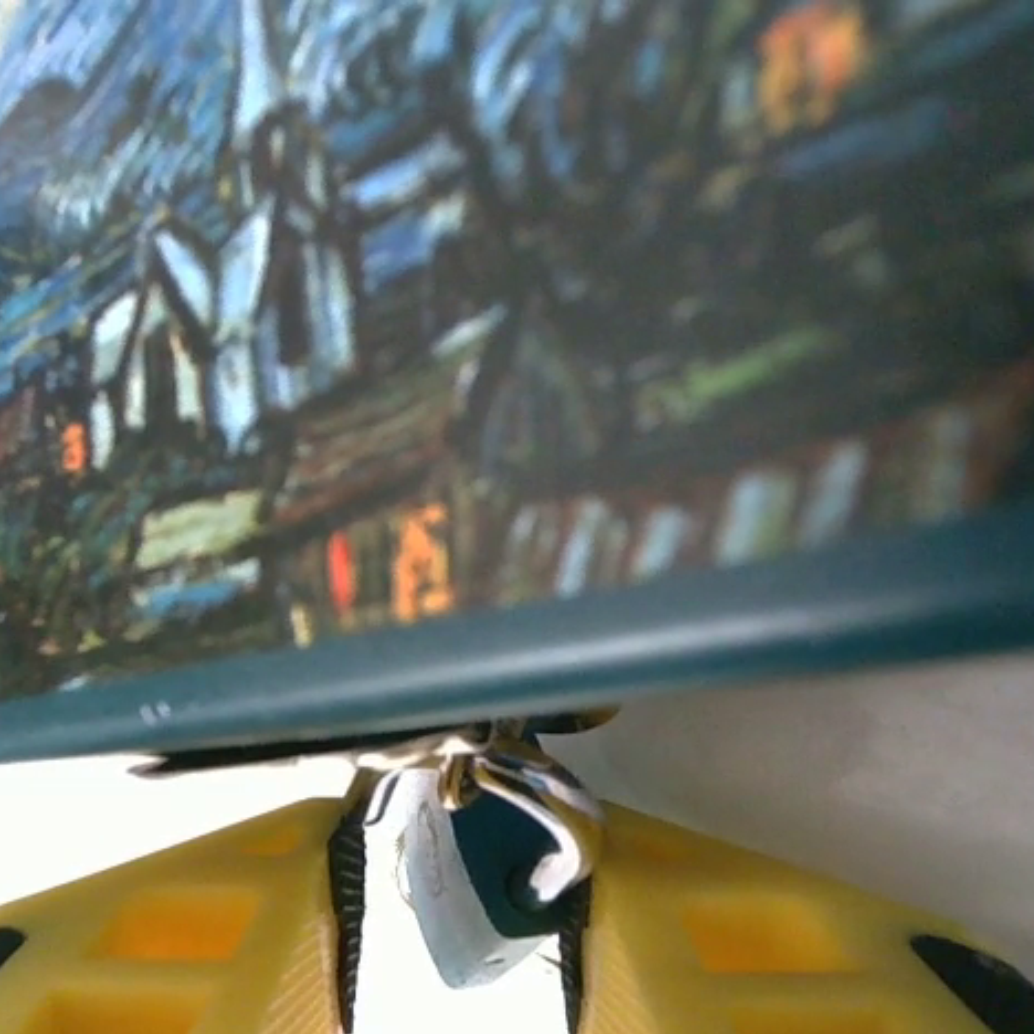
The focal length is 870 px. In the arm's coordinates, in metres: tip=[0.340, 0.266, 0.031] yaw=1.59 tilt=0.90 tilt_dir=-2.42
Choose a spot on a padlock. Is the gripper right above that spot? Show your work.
Padlock: at (487, 873)
Where the gripper would land: (461, 840)
Offset right in the image ~ 0.009 m
Offset up in the image ~ -0.001 m
Image right, in the arm's axes = (cos(yaw), sin(yaw)) = (cos(1.59), sin(1.59)) = (-0.019, 1.000)
Image up, in the arm's axes = (-sin(yaw), cos(yaw)) = (-1.000, -0.019)
Move = offset right * image right + offset up * image up = 0.009 * (-0.019, 1.000) + (-0.001) * (-1.000, -0.019) = (0.001, 0.009) m
Target = tip + move = (0.340, 0.266) + (0.001, 0.009) = (0.341, 0.275) m
Length of the move = sqrt(0.001**2 + 0.009**2) = 0.009 m
Lined up (within 0.02 m)? 0.009 < 0.02, so yes
